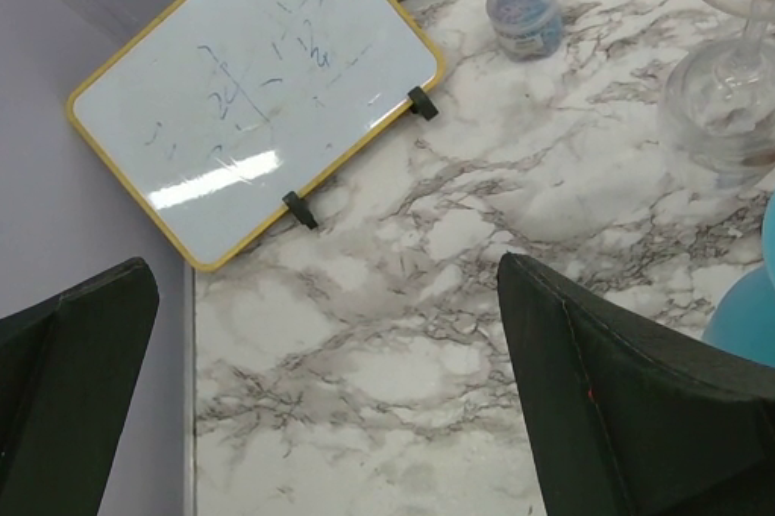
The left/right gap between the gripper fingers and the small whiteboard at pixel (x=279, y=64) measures 2.3 inches to the left.
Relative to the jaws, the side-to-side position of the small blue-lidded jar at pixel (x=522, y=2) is 6.0 inches to the right.
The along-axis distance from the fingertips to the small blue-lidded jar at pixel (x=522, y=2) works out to 14.2 inches.
